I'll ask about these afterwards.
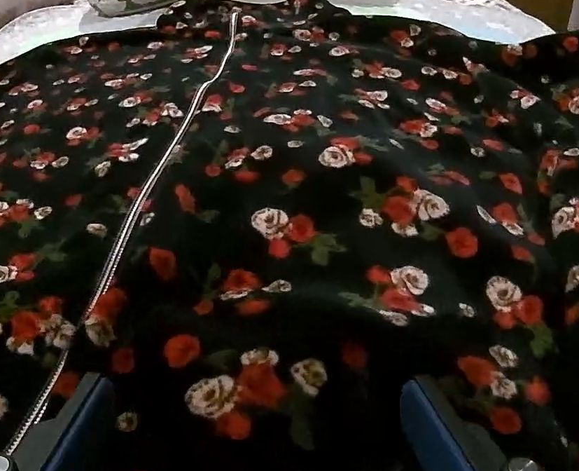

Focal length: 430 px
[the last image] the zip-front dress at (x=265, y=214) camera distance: 18.0 centimeters
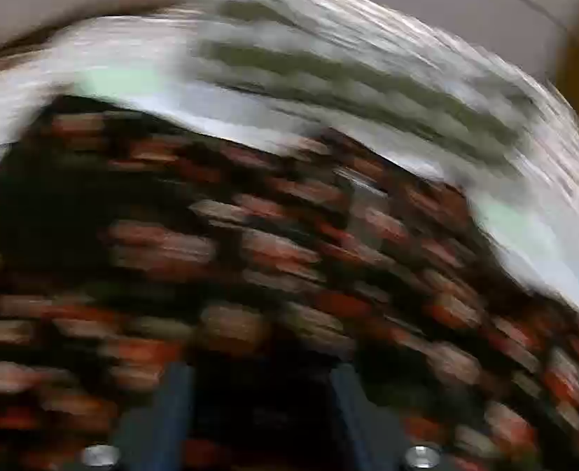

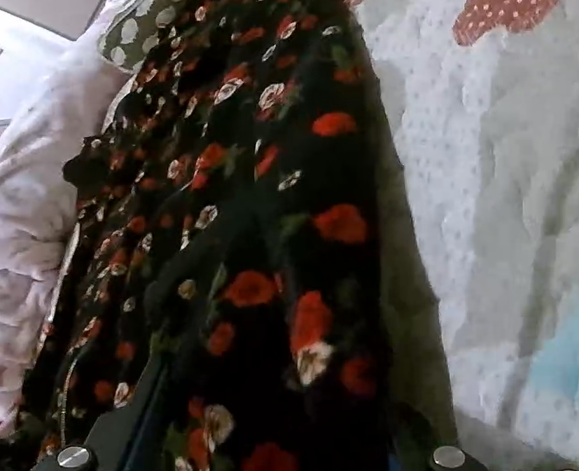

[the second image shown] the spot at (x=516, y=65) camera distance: 175.4 centimeters
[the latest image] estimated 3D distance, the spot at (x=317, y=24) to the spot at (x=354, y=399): 17.0 centimeters
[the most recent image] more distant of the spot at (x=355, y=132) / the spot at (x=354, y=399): The spot at (x=355, y=132)
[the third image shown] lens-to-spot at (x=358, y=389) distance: 9.2 centimeters
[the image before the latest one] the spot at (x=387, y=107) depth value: 43.0 centimeters
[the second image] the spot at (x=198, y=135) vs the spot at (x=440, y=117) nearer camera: The spot at (x=198, y=135)
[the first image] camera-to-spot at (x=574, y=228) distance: 15.3 centimeters
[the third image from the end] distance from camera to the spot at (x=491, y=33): 46.4 centimeters
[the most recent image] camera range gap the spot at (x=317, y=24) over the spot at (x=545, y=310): 10.7 centimeters
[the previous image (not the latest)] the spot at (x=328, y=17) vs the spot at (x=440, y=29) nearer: The spot at (x=328, y=17)
